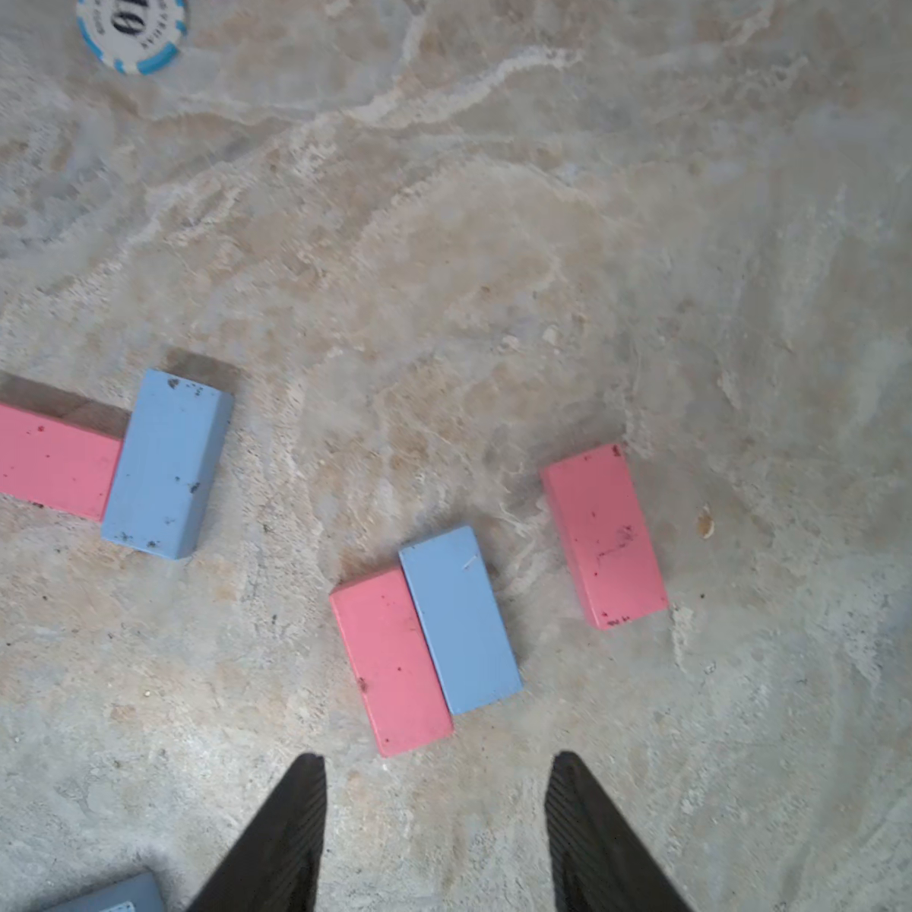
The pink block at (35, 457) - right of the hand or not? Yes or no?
No
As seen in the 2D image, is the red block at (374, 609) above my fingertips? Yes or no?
Yes
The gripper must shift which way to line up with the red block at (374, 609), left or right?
Left
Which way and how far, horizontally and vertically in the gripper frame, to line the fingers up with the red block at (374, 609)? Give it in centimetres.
2.2 centimetres to the left / 3.6 centimetres down
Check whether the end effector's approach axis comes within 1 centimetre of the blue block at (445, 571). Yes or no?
No
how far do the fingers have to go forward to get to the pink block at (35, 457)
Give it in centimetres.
10.5 centimetres
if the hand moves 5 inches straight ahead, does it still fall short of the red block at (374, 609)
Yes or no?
No
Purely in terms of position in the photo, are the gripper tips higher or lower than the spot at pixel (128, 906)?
Higher
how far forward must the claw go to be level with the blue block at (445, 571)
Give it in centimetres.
9.3 centimetres
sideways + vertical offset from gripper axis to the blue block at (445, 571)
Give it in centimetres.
0.4 centimetres to the right / 2.4 centimetres down
